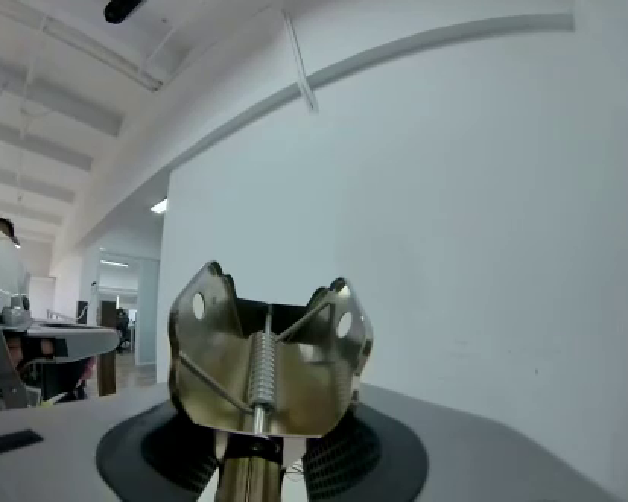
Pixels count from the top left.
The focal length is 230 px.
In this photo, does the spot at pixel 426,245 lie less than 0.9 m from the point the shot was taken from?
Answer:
yes
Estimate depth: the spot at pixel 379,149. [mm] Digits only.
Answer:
728
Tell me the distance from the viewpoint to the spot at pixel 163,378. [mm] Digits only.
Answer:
946
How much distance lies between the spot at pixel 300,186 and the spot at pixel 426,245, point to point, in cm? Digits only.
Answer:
47
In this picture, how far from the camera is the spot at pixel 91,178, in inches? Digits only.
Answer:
103
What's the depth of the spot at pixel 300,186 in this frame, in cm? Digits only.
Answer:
83
